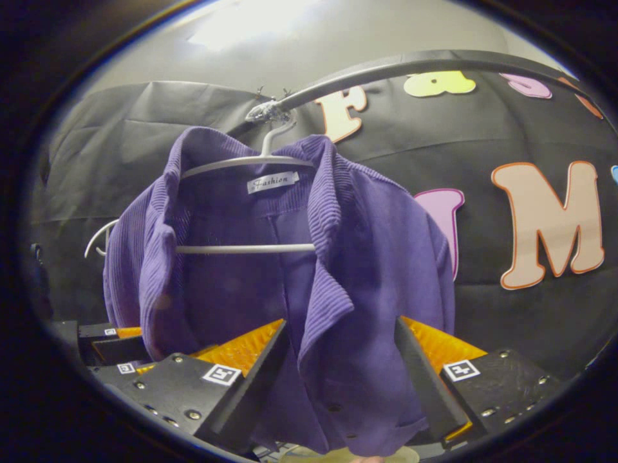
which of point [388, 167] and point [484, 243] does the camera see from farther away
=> Point [388, 167].
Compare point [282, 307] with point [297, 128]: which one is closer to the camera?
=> Point [282, 307].
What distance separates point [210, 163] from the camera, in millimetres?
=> ~183 mm.
